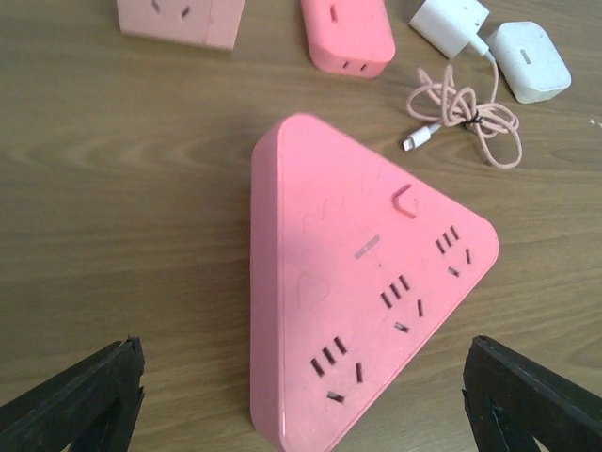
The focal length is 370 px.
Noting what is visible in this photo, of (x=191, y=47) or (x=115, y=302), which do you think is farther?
(x=191, y=47)

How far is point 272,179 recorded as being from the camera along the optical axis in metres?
0.147

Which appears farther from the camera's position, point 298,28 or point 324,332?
point 298,28

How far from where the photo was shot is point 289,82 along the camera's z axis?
220 millimetres

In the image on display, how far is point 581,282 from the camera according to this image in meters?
0.252

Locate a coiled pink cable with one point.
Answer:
(461, 118)

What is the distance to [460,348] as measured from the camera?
20.4 cm

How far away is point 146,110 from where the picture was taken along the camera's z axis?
185 mm

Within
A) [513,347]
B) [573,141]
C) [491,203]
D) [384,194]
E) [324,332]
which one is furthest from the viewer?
[573,141]

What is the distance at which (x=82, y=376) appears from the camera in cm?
7.4

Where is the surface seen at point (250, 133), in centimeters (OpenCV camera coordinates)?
(-2.7, -5.3, 20.1)

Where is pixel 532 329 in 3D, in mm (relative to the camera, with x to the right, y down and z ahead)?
(144, 61, 225)

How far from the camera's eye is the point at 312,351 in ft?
0.457

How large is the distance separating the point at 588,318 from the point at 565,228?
6.4 centimetres

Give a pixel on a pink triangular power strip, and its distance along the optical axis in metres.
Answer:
(362,282), 0.153 metres

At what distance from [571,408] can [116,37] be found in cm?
23.3

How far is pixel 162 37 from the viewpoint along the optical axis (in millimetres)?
193

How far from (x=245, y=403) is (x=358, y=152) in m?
0.120

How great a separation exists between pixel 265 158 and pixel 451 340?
143 mm
